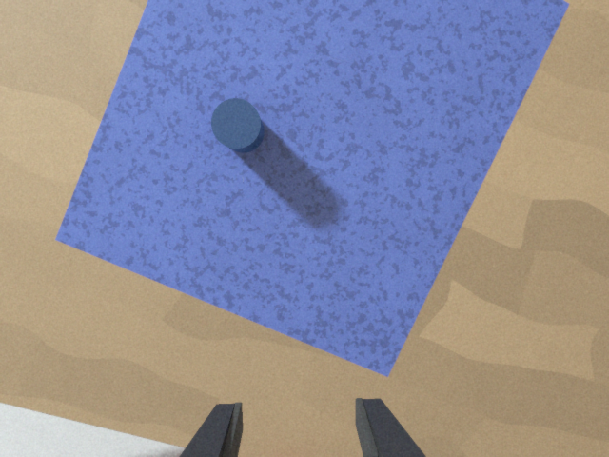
What translation of the gripper, in its own frame, lands the fingertips on the cylinder? No need to be exact.
Left: 5 cm, up: 12 cm, forward: 21 cm
If I want the fingers aimed exactly at point (181, 95), how do I shift them without going forward? No need to be exact.
Left: 11 cm, up: 15 cm
How far left or right should I steer the arm to line up with point (352, 324)? No need to be exact.
Right: 6 cm
Is the target, point (309, 357), left or right of where the fingers are?
Right
I want to know how far point (309, 357) is from the camera. No need to be exact.
41 cm
